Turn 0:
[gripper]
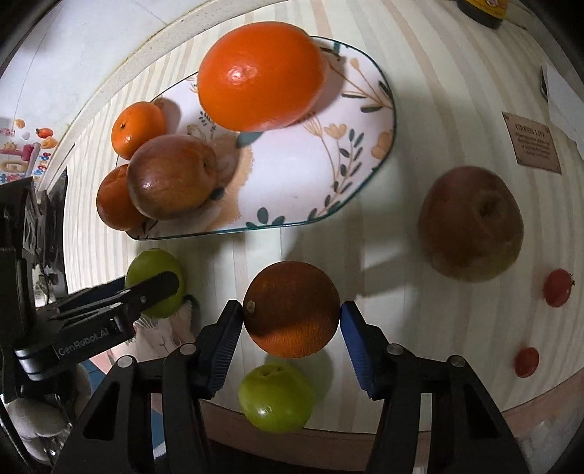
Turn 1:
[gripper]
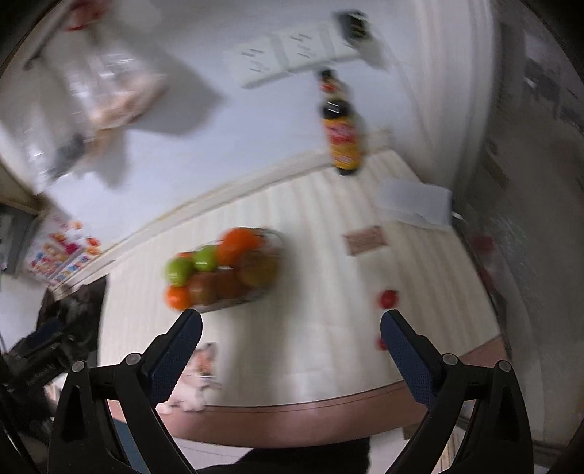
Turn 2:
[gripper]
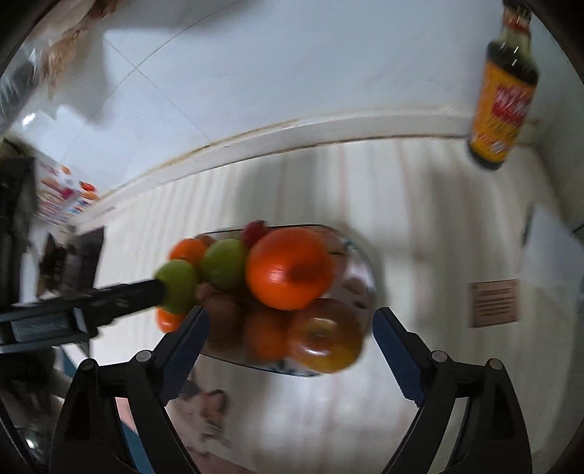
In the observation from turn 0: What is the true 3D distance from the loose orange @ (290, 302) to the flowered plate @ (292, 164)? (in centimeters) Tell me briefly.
Estimated: 9.4 cm.

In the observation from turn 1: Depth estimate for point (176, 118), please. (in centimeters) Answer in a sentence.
It's about 35.5 cm away.

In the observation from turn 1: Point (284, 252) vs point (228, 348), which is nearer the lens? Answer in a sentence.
Point (228, 348) is closer to the camera.

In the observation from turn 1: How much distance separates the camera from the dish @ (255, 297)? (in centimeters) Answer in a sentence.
Its depth is about 38.6 cm.

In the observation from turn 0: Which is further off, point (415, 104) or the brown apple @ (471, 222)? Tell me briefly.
Point (415, 104), I'd say.

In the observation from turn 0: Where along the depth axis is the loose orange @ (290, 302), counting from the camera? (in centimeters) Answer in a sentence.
It's 9.8 cm away.

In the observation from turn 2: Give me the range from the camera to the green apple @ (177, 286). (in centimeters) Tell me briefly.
20.2 cm from the camera.

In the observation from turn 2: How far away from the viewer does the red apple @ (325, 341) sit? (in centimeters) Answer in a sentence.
I'd say 14.9 cm.

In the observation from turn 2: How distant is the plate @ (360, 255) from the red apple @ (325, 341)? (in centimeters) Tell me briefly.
Roughly 9.4 cm in a straight line.

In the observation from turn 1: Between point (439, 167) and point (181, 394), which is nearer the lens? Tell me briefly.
Looks like point (181, 394).

